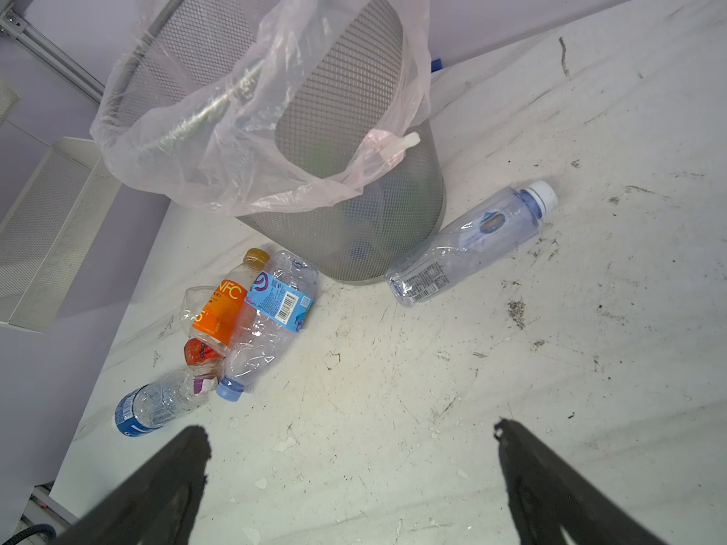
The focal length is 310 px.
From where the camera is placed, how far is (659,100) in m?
0.334

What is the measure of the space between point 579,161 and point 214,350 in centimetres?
49.1

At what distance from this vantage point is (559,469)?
0.242 ft

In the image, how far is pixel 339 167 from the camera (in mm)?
217

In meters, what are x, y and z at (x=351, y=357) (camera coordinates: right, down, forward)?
(-0.015, 0.096, 0.376)

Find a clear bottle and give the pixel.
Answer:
(470,245)

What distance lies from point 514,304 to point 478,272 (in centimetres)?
4.9

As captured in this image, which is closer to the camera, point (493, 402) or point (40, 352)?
point (493, 402)

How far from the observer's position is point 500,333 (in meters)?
0.317

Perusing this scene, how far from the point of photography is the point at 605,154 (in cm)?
33.8

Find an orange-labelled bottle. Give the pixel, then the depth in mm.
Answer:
(224,307), 409 mm

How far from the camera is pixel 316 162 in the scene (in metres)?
0.197

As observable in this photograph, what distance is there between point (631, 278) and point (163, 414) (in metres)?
0.566

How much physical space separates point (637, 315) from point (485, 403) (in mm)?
147

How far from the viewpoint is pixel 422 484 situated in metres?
0.296

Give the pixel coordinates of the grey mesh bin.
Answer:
(370, 192)

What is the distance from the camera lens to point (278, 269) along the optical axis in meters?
0.411

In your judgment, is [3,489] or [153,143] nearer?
[153,143]

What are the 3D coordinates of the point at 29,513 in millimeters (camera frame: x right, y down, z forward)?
(-605, 408, 534)

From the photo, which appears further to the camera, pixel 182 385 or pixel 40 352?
pixel 40 352
